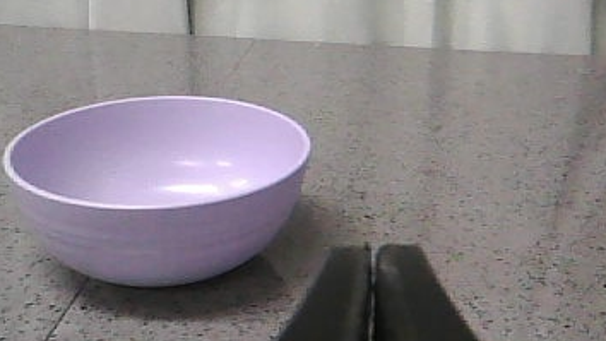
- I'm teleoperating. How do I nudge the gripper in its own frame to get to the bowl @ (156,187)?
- Left: 0.109 metres; down: 0.130 metres; forward: 0.292 metres
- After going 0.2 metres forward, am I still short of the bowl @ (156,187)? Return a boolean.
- True
